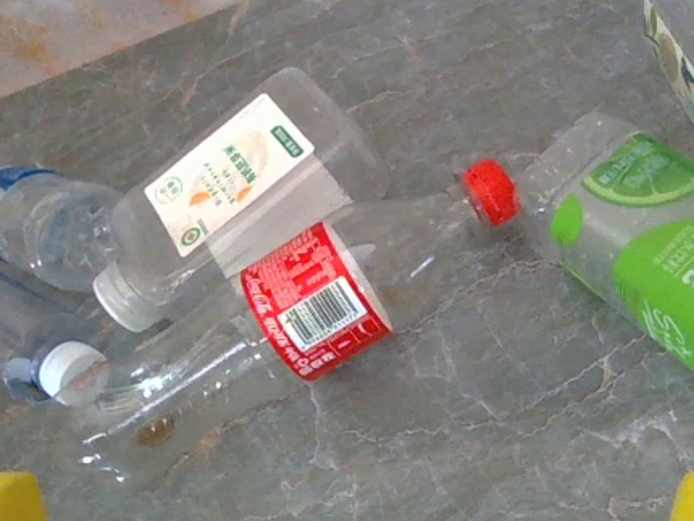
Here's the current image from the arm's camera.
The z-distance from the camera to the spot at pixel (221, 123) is 354 mm.
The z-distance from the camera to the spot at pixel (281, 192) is 311 mm.
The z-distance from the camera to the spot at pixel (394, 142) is 368 mm.
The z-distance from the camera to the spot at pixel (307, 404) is 311 mm.
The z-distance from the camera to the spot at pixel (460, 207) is 286 mm.
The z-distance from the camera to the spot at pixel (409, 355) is 303 mm.
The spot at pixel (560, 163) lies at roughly 257 mm from the camera.
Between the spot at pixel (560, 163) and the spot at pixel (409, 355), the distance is 113 mm.
